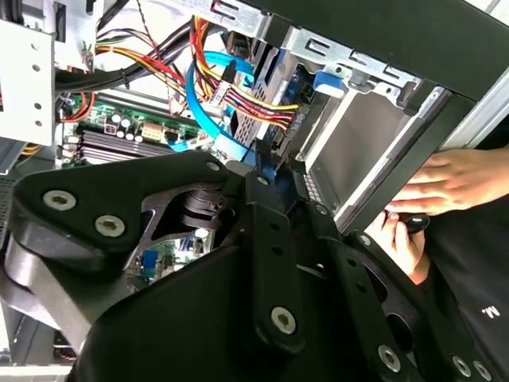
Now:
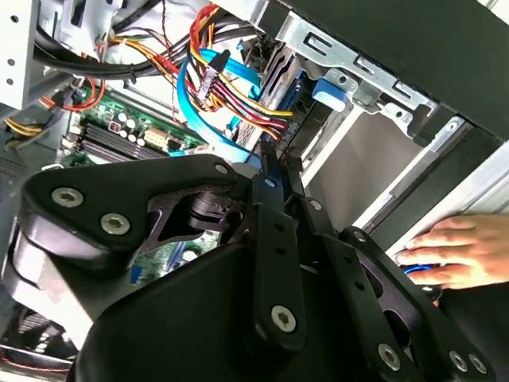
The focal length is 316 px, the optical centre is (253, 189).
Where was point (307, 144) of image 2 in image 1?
[311, 127]
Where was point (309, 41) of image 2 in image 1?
[310, 46]
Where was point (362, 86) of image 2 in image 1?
[356, 72]
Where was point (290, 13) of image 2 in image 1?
[291, 25]
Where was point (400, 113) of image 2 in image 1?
[389, 89]
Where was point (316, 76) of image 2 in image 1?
[315, 70]
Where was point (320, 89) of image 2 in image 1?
[319, 81]
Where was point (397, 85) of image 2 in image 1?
[387, 69]
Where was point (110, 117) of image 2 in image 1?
[104, 120]
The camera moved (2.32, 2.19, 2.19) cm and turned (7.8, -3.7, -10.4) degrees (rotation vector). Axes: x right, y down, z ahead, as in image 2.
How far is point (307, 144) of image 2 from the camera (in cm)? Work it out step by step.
Same point in image 1: (311, 127)
Lens distortion: small
With the camera's turn undone = (311, 127) rotated by (-7.8, 3.7, 10.4) degrees = (338, 183)
Shift in y = 183 - 144 = 39 px
Pixels from centre = 183 - 189 = -6 px
Depth = (focal length · move down - pixels from centre · move ahead) / shift = (316 · 2.19 - (-6) · 2.19) / 39 = (692.04 - (-13.14)) / 39 = 705.18 / 39 = 18.1 cm
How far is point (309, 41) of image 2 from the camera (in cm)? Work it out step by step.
Same point in image 1: (310, 46)
Lens distortion: small
With the camera's turn undone = (310, 46) rotated by (-7.8, 3.7, 10.4) degrees = (348, 107)
Shift in y = 107 - 41 = 66 px
Pixels from centre = 107 - 189 = -82 px
Depth = (focal length · move down - pixels from centre · move ahead) / shift = (316 · 2.19 - (-82) · 2.19) / 66 = (692.04 - (-179.58)) / 66 = 871.62 / 66 = 13.2 cm
